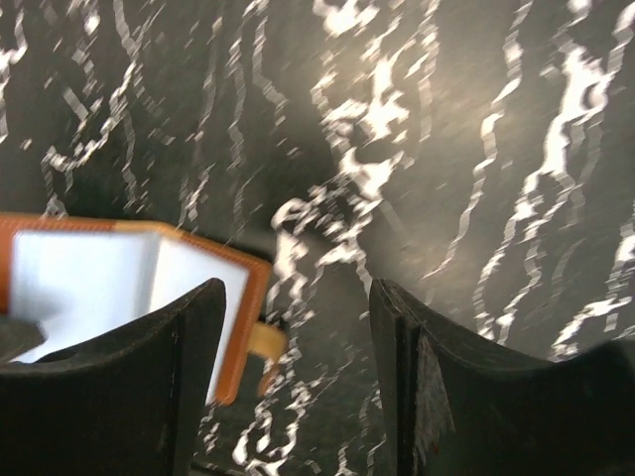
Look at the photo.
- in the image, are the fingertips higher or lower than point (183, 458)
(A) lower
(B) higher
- B
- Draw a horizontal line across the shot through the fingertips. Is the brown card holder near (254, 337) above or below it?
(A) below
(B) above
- A
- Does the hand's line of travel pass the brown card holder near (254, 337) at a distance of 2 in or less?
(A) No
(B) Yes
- A
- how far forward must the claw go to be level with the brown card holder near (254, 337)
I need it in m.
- 0.027 m
